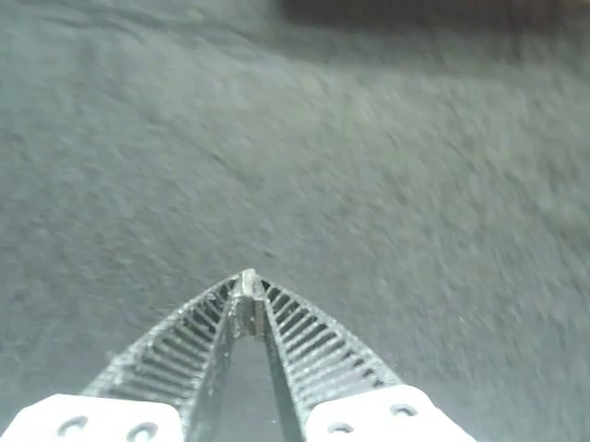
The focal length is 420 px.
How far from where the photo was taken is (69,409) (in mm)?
74

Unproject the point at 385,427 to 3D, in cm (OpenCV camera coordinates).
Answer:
(1.6, 3.7, 7.4)

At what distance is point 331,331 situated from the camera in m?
0.103

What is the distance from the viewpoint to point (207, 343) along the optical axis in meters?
0.100

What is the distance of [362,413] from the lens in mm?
76

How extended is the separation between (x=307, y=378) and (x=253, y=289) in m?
0.040

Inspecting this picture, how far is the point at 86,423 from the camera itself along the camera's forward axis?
0.072m

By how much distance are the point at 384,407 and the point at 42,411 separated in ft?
0.200

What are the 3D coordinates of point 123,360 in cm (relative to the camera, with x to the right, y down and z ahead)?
(-3.7, 3.0, 8.9)

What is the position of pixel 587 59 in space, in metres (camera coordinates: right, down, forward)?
(0.137, -0.075, 0.195)

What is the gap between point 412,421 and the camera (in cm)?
7.5

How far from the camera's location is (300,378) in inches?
3.54

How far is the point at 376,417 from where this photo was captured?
76mm

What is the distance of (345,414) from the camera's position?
3.00 inches
